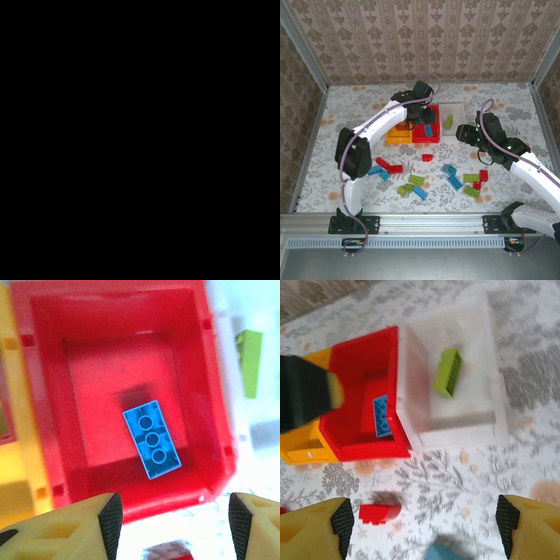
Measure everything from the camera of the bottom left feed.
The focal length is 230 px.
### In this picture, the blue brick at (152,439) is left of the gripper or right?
Left.

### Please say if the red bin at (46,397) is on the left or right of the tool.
Left.

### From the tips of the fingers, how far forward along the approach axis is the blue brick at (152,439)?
Approximately 10.7 centimetres.

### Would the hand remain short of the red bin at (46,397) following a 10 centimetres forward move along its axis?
No.

